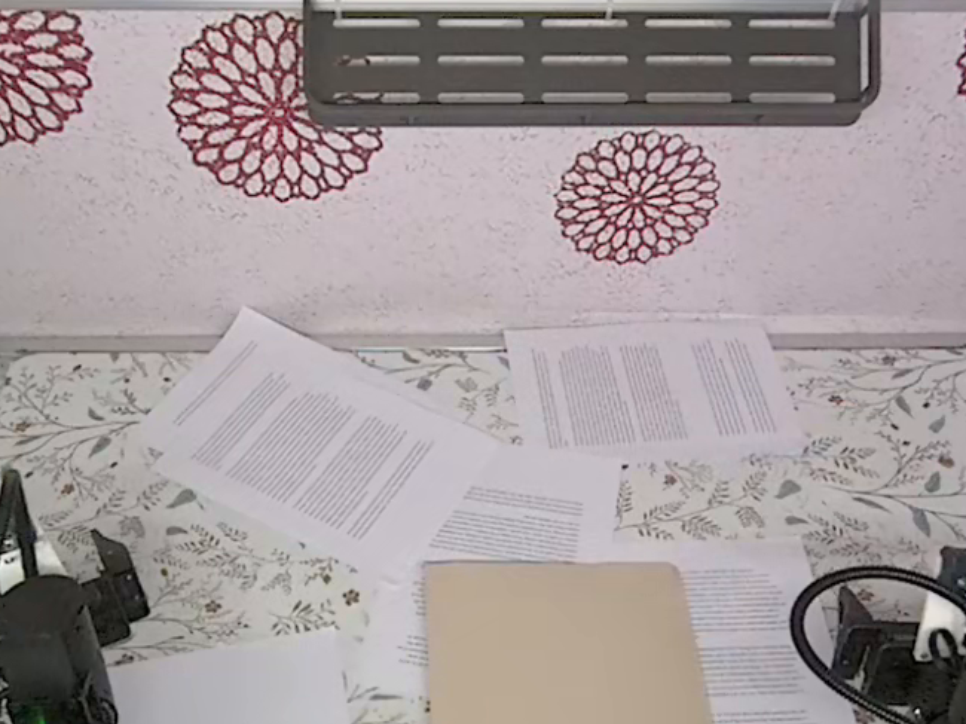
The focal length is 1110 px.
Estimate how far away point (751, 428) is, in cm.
116.7
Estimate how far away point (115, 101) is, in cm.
104.8
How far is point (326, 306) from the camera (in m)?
1.250
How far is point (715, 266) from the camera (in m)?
1.214
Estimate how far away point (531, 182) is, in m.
1.128
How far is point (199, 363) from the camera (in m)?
1.225
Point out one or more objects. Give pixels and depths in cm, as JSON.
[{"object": "white printed sheet", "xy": [690, 393], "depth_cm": 119.4}]
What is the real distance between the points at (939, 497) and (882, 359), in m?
0.192
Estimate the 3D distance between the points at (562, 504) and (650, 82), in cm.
40.3
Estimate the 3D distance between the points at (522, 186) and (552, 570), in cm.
39.4
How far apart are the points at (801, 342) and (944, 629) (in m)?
0.497
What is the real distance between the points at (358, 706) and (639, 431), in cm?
42.3
